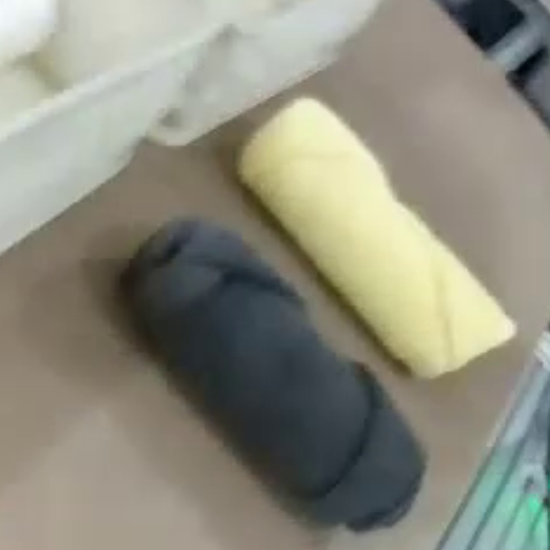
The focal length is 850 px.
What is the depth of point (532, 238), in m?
0.823
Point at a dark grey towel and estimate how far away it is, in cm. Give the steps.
Position in the image: (302, 410)
Edge pixels: (149, 243), (400, 516)
Apparent size = sqrt((400 - 149)^2 + (516 - 243)^2) = 371 px
True size ≈ 20.3 cm
Depth = focal length * true size / apparent size = 850 * 20.3 / 371 = 46.5 cm
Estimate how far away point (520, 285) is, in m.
0.764
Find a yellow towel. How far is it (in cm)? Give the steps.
Position in the image: (306, 168)
Edge pixels: (268, 122), (472, 359)
Apparent size = sqrt((472 - 268)^2 + (359 - 122)^2) = 313 px
True size ≈ 21.3 cm
Depth = focal length * true size / apparent size = 850 * 21.3 / 313 = 57.8 cm
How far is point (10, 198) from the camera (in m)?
0.393
